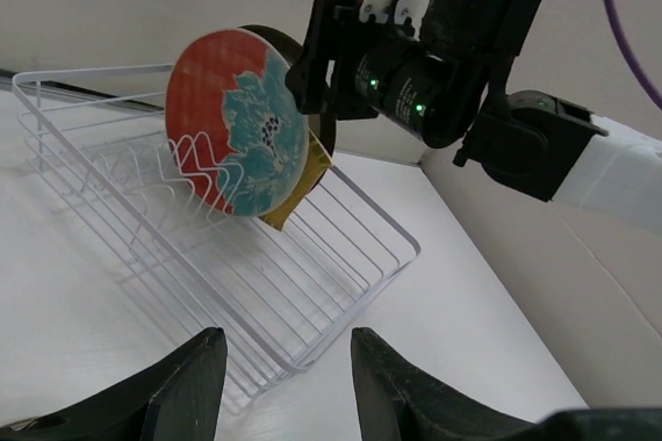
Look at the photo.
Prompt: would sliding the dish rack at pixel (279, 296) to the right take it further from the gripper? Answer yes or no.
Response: No.

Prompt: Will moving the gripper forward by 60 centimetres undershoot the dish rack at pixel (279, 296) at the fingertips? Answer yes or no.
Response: No.

